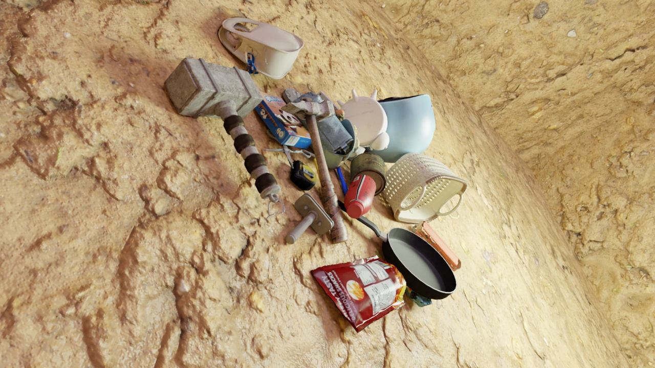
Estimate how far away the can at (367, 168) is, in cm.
118.6
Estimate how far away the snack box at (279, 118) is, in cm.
105.2
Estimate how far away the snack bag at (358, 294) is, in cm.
91.3
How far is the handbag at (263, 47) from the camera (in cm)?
117.8
